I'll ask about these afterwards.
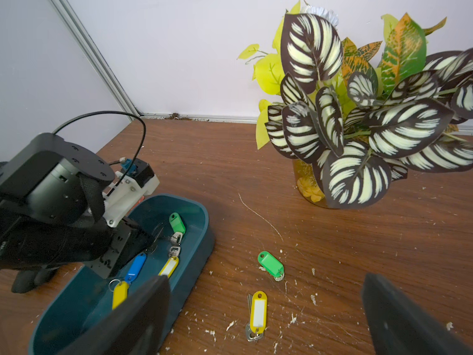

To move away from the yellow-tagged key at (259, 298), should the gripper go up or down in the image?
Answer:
up
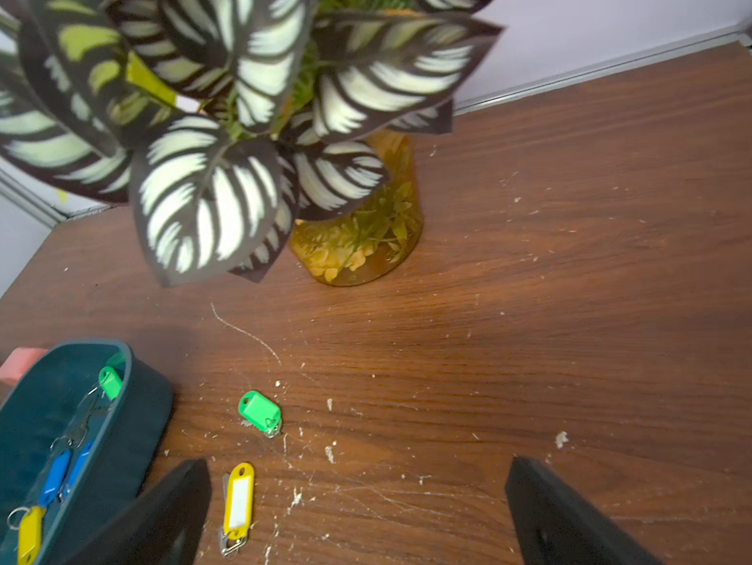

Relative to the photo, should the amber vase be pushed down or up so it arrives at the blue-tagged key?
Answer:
down
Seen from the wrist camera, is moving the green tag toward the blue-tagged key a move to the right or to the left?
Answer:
left
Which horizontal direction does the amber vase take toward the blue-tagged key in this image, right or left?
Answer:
left
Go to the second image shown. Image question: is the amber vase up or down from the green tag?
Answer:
up
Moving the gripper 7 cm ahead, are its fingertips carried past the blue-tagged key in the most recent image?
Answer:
no
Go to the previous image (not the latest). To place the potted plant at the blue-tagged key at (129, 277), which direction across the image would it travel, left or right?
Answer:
left
